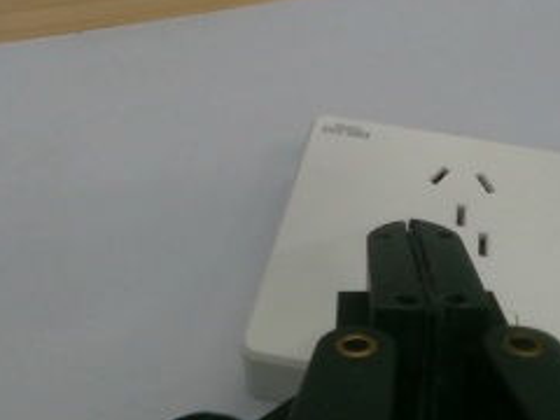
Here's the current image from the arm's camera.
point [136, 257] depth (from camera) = 165 millimeters
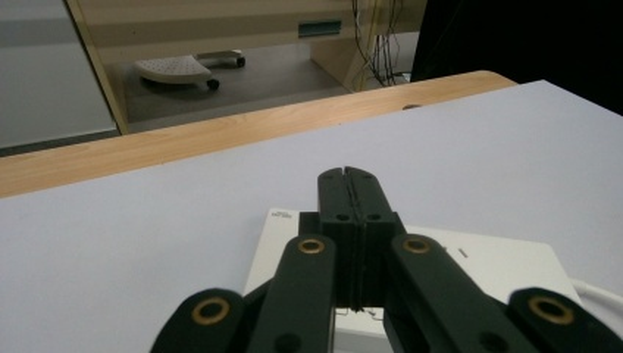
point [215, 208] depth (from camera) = 276 millimeters
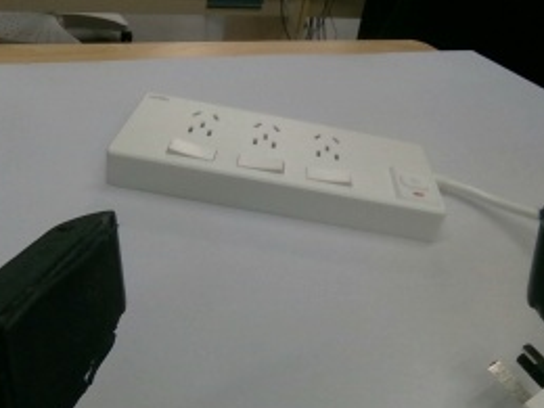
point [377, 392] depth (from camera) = 205 millimeters
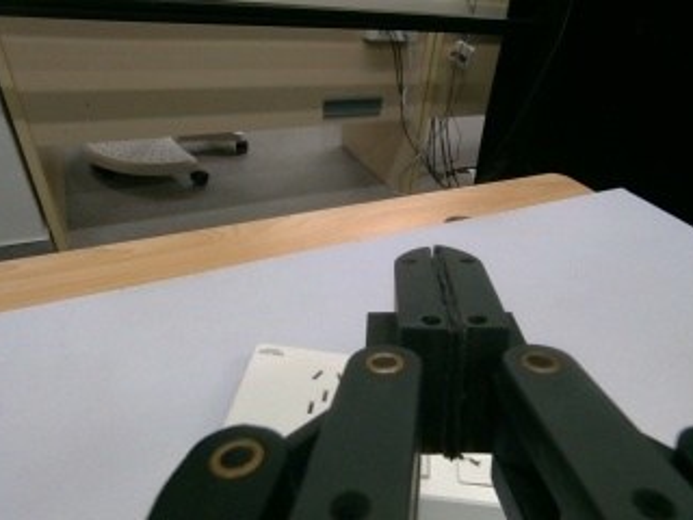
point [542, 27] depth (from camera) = 1279 millimeters
